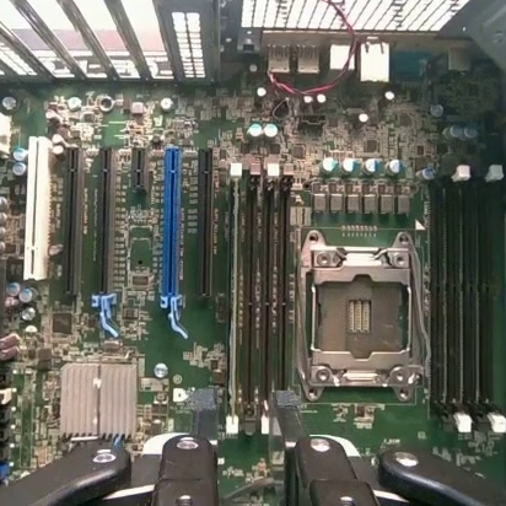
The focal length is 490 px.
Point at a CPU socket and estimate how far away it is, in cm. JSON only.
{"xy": [360, 323], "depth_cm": 29.7}
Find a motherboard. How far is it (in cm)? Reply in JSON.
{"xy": [237, 238], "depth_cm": 30.0}
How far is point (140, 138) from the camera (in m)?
0.307
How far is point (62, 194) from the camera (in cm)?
30.4
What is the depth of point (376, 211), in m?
0.303
